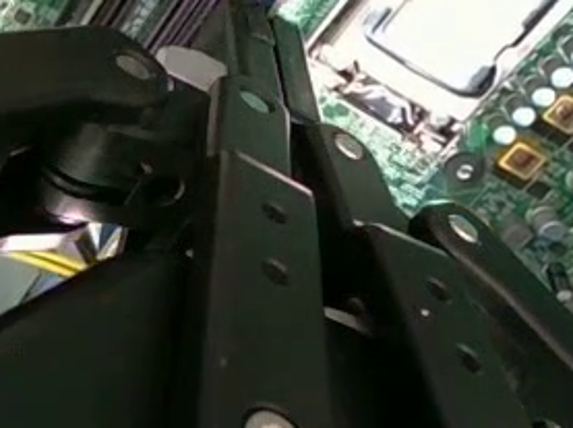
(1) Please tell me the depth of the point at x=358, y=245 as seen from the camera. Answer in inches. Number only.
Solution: 4.1
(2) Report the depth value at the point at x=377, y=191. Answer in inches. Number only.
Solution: 4.9
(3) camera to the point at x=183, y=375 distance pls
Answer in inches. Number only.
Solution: 2.9
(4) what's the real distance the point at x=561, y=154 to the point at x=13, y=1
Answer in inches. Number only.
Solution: 6.4
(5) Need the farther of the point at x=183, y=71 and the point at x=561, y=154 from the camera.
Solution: point at x=561, y=154
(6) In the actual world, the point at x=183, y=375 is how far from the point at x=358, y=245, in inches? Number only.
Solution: 1.5
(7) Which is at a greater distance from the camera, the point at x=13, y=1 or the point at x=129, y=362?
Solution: point at x=13, y=1
